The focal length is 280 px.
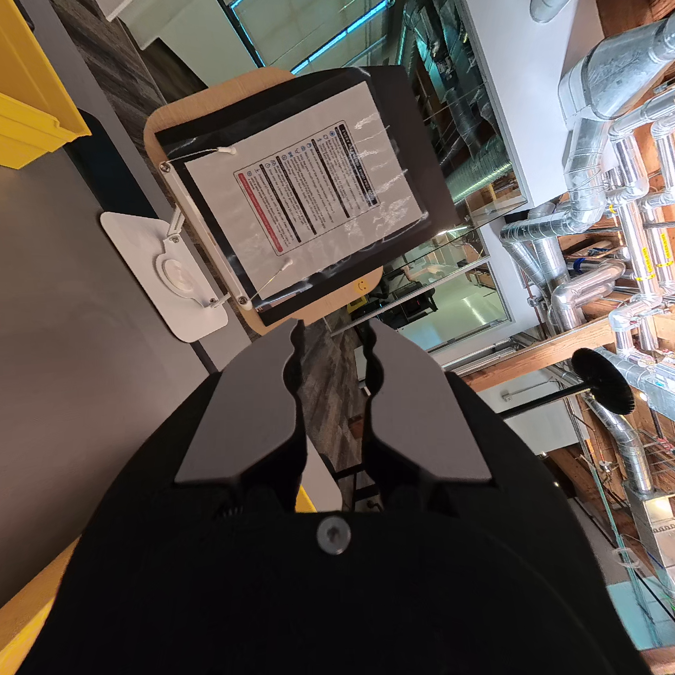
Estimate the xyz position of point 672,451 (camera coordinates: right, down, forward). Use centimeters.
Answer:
(335.2, 114.0, 283.8)

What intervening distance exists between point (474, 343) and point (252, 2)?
4.908 meters

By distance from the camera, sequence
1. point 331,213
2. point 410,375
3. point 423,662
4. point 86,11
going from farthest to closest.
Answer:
point 86,11 → point 331,213 → point 410,375 → point 423,662

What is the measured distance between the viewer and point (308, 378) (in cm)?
274.4

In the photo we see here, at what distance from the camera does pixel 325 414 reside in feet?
8.972

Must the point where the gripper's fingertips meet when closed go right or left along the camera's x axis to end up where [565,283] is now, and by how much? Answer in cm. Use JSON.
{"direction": "right", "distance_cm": 222.9}

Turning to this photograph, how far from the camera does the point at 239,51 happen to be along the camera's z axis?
3.521 meters

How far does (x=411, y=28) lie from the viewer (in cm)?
353.6

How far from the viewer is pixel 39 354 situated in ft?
0.910

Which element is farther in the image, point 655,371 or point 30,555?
point 655,371

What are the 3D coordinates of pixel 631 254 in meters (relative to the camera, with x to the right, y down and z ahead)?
(2.295, -0.651, 2.208)

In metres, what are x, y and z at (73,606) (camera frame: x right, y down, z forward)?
(-0.042, 0.043, 0.045)

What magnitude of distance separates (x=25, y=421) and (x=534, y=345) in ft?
11.034

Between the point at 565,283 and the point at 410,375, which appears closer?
the point at 410,375

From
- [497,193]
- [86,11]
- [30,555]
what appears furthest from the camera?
[497,193]

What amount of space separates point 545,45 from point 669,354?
8.412ft

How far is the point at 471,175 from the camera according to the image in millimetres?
4070

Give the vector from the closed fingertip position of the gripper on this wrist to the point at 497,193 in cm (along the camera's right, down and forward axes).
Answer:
(212.6, -190.7, 362.1)

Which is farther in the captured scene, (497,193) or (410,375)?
(497,193)

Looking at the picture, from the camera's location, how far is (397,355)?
0.332 feet

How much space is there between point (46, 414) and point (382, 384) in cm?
33.8

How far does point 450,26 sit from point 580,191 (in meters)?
2.145

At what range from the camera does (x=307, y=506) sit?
0.407 metres

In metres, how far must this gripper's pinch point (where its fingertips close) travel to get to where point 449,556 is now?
0.109

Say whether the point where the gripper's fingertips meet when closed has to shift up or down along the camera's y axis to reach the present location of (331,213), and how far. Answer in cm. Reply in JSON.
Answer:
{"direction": "up", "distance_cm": 18.0}

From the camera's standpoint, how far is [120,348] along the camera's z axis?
356mm

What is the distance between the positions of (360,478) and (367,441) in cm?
309.5
